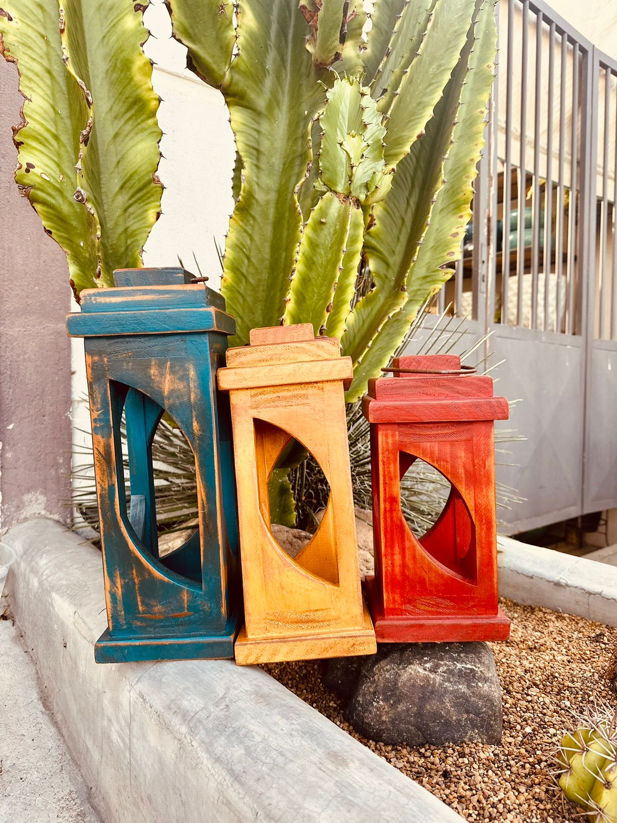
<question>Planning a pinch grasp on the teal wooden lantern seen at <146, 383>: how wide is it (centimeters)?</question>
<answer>13.7</answer>
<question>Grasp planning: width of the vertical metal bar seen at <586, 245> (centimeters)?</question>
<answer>4.8</answer>
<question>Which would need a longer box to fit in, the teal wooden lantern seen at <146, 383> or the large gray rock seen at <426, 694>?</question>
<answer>teal wooden lantern</answer>
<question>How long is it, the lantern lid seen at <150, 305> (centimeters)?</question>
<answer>15.3</answer>
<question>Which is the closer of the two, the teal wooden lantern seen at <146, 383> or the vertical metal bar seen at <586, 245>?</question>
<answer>teal wooden lantern</answer>
